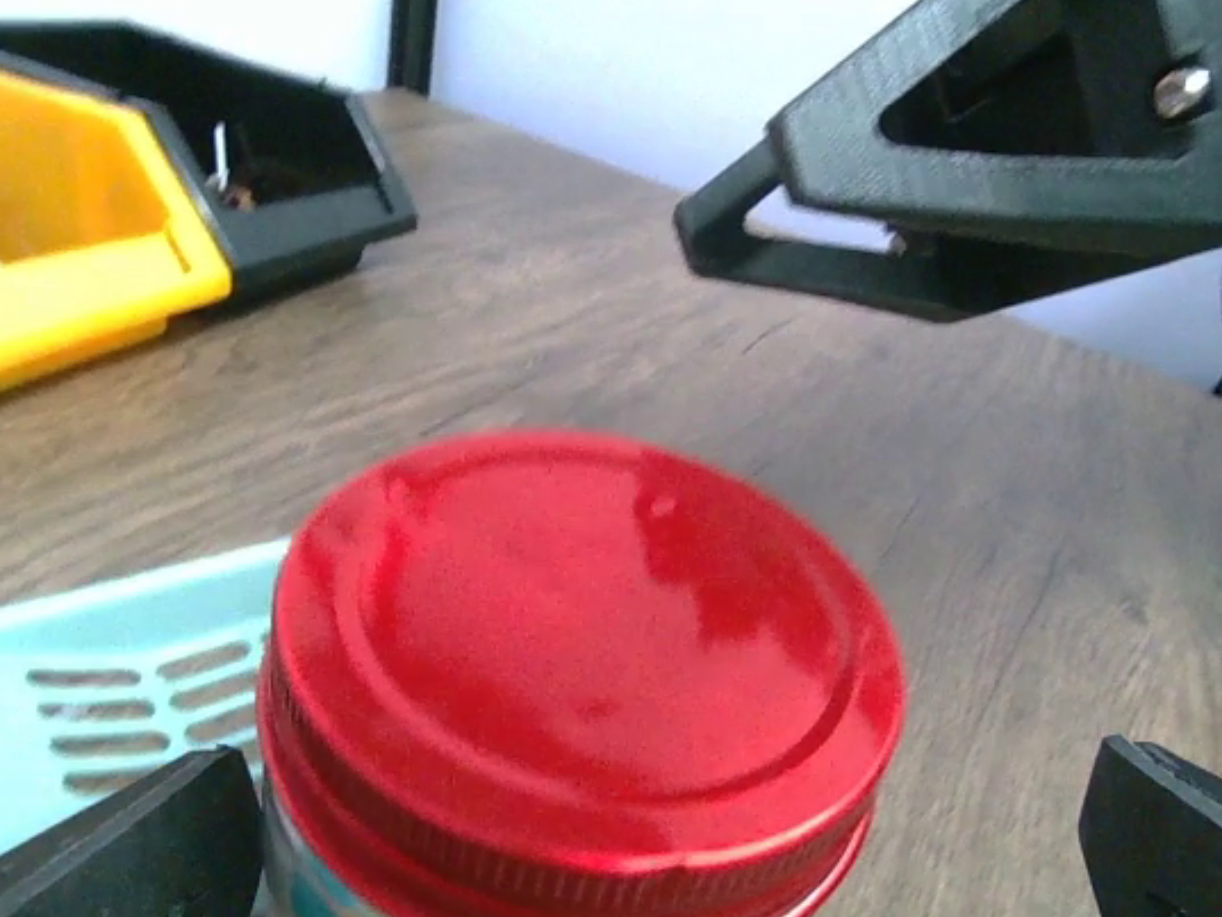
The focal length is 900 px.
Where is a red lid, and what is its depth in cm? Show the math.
Pixel: (581, 695)
Edges: (275, 606), (870, 805)
Span in the image = sqrt((870 - 275)^2 + (805 - 606)^2) = 627 px
Physical span: about 5.6 cm
Distance from the camera = focal length * physical span / span in the image = 900 * 5.6 / 627 = 8.0 cm
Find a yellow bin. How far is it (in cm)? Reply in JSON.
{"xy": [51, 183], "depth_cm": 33.3}
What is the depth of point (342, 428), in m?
0.32
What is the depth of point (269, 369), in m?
0.34
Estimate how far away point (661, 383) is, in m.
0.41
